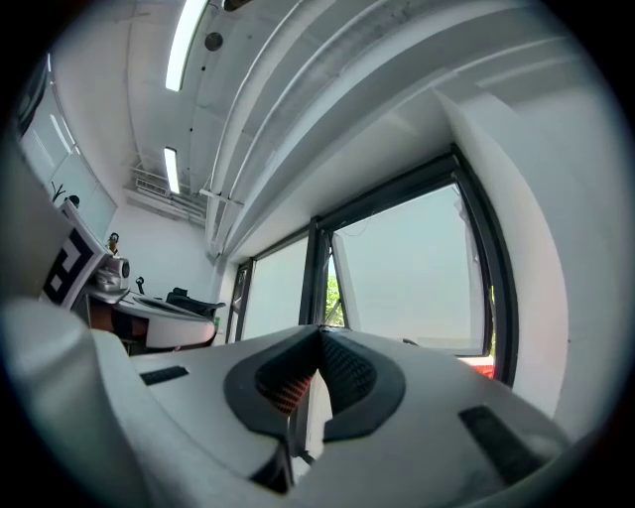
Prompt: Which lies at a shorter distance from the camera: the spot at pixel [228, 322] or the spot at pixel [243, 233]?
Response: spot at pixel [243, 233]

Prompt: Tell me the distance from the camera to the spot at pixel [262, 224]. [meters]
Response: 1.21

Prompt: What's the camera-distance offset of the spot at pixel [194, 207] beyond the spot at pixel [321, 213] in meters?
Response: 1.97

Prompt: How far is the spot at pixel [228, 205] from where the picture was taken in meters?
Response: 1.31

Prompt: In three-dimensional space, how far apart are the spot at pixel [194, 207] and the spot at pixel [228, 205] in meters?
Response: 2.77

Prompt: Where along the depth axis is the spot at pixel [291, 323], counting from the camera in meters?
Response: 1.18

